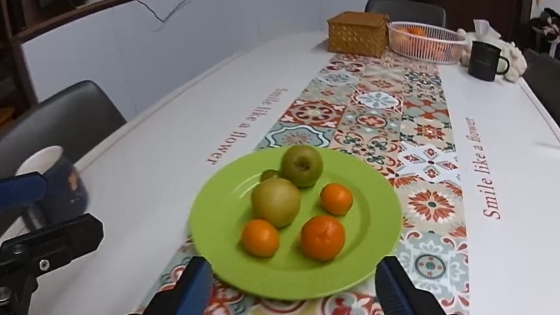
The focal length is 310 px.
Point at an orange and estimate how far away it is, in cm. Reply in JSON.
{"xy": [320, 234], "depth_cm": 26.3}
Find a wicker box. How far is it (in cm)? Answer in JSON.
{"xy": [354, 33], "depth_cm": 77.7}
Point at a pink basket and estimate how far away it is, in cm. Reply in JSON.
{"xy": [423, 42], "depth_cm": 73.8}
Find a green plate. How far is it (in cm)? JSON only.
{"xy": [221, 209], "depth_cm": 32.7}
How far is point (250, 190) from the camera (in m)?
0.358
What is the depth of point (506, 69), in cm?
66.1
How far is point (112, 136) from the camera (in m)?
0.498
